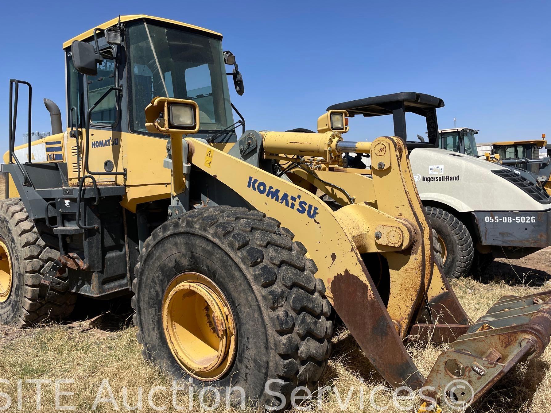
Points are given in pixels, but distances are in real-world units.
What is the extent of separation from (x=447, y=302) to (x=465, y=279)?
335 centimetres

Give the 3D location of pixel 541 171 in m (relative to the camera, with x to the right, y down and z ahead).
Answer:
(8.86, -1.16, 15.33)

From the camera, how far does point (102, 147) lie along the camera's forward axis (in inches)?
165

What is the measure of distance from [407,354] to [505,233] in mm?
4066

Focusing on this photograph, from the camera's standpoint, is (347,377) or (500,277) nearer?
(347,377)

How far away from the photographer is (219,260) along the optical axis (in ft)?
9.00

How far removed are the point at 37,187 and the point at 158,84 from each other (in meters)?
1.92

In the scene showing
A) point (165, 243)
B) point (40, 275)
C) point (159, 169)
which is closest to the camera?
point (165, 243)

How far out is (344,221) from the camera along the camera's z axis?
2.96 meters

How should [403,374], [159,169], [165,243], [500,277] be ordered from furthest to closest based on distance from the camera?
[500,277] > [159,169] > [165,243] > [403,374]

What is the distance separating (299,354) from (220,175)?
1.42m

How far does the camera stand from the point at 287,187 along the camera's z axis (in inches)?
115

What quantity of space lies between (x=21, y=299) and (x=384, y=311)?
3.79m

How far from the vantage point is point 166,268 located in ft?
10.2

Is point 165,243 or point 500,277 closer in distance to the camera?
point 165,243

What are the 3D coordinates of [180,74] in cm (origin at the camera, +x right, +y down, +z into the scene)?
(-89, -124, 420)

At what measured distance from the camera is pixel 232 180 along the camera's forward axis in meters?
3.22

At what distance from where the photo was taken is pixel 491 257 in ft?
22.0

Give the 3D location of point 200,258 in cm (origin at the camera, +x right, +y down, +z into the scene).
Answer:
(-48, 33, 286)

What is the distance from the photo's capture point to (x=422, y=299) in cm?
311

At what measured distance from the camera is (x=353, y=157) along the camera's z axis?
290 inches

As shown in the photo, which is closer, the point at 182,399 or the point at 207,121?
the point at 182,399

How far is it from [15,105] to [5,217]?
1.17 metres
